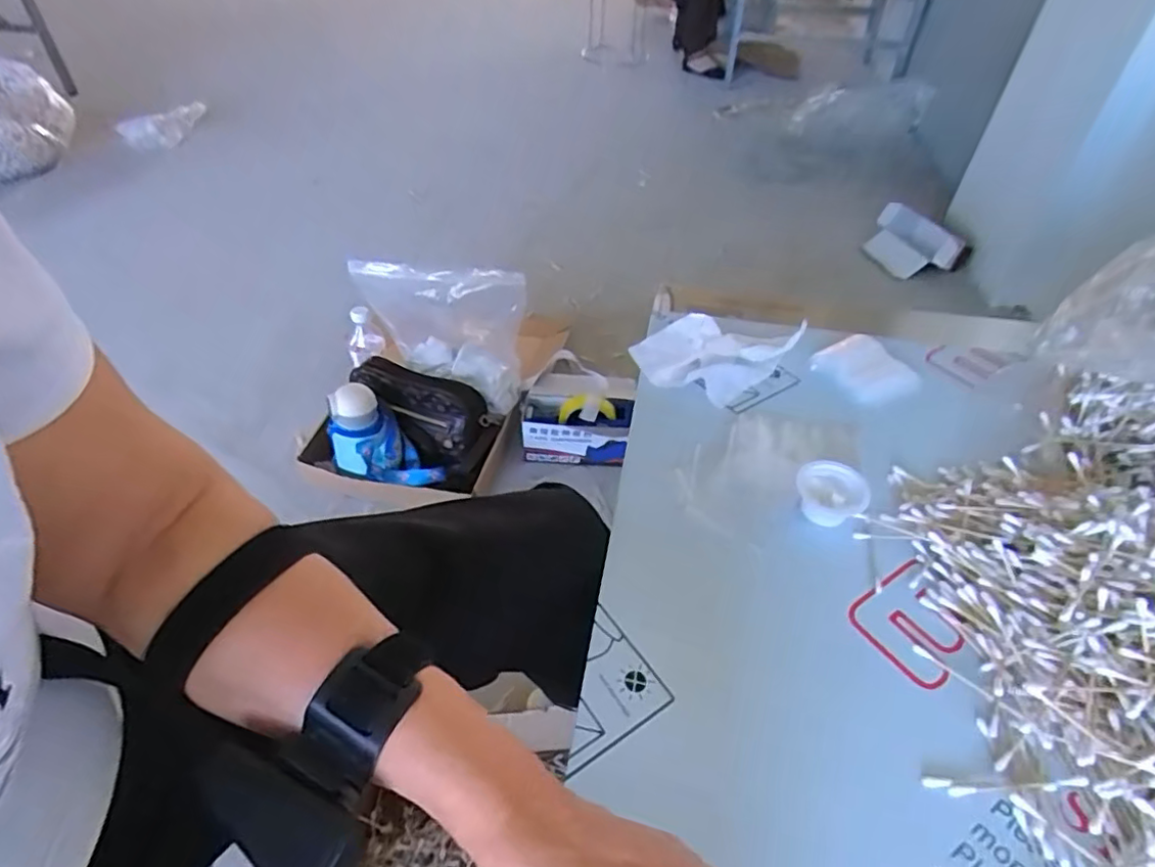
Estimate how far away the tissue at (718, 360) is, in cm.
60.2
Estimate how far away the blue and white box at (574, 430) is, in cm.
114.2
